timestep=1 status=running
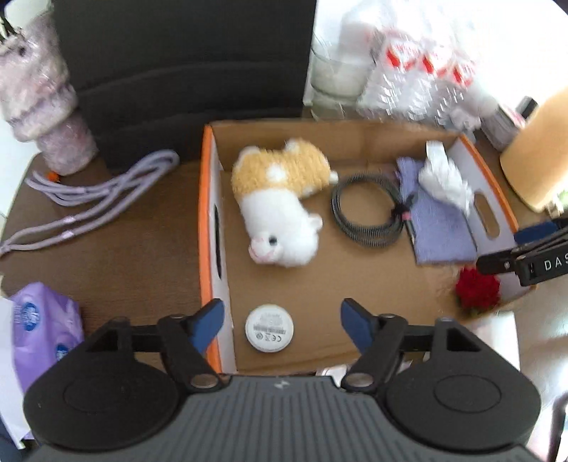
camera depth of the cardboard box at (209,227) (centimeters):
19
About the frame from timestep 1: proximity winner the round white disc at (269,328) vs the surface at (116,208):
round white disc at (269,328)
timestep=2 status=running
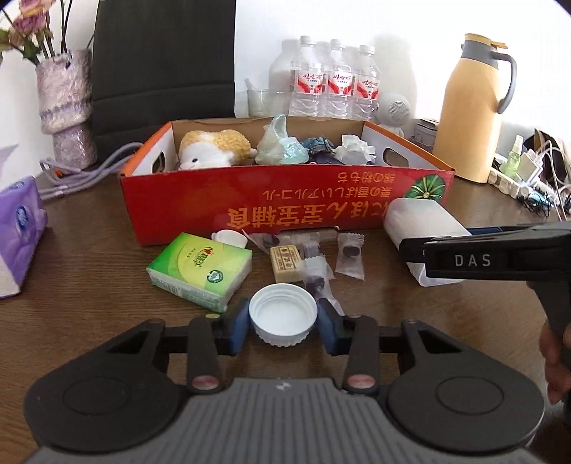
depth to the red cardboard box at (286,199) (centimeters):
22
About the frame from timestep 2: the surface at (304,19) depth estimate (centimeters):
40
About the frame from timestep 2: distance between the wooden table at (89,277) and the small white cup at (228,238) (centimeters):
13
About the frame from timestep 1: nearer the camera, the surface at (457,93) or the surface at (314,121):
surface at (314,121)
